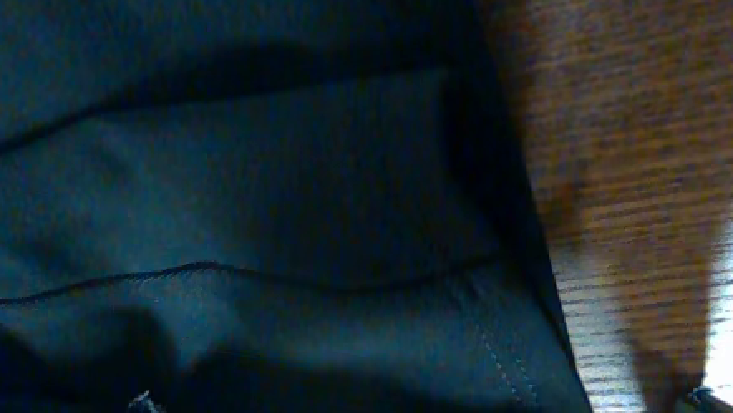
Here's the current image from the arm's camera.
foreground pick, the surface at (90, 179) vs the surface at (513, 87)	surface at (513, 87)
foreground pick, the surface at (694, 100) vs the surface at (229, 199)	surface at (694, 100)
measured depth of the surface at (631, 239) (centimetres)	8
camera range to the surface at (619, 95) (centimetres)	7
